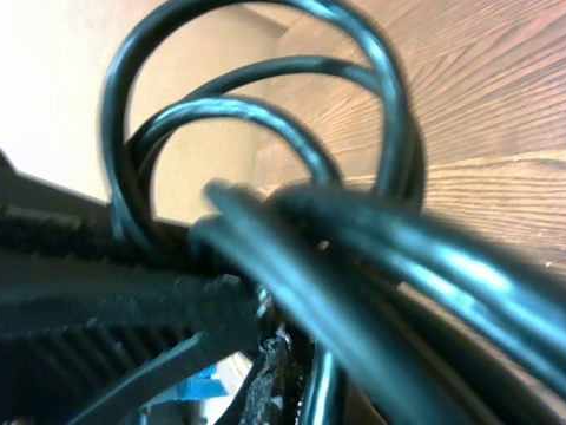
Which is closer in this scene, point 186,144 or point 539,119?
point 539,119

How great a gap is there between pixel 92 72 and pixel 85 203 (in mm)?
808

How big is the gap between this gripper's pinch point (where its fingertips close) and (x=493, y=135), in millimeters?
303

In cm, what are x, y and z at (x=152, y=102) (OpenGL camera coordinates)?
(-27.4, 23.3, -82.7)

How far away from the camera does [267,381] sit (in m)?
0.068

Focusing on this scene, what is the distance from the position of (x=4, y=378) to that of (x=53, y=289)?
2.8 cm

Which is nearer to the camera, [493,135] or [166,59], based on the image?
[493,135]

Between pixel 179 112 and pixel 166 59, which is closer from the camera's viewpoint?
pixel 179 112

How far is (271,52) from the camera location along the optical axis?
927 mm

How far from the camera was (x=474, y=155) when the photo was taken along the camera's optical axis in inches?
13.14

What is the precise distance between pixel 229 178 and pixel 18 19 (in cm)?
48.7

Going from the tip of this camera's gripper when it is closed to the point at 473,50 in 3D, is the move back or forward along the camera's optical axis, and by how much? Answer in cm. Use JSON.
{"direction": "forward", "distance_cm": 26.4}

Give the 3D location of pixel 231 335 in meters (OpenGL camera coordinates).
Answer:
(-0.011, -0.027, -0.083)

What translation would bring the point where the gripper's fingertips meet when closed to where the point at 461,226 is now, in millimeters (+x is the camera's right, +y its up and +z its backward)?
(155, 22, -239)

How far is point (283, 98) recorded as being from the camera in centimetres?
81.7

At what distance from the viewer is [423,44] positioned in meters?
0.428

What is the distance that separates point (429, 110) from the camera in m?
0.399

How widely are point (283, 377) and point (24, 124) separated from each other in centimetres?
84.6

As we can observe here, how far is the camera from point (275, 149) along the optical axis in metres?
0.803

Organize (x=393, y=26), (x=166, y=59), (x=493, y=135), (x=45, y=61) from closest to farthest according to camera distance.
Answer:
1. (x=493, y=135)
2. (x=393, y=26)
3. (x=45, y=61)
4. (x=166, y=59)

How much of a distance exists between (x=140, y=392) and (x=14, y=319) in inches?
1.25

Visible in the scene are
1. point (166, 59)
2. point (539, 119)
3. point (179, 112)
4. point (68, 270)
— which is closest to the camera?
point (68, 270)

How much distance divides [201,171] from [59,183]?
27.2 cm

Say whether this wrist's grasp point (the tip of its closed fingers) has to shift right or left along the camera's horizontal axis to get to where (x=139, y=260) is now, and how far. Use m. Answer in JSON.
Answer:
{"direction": "left", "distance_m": 0.040}

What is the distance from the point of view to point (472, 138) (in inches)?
13.39

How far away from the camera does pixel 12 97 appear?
0.733 m

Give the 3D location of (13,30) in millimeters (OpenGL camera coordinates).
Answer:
(-495, 336, -735)
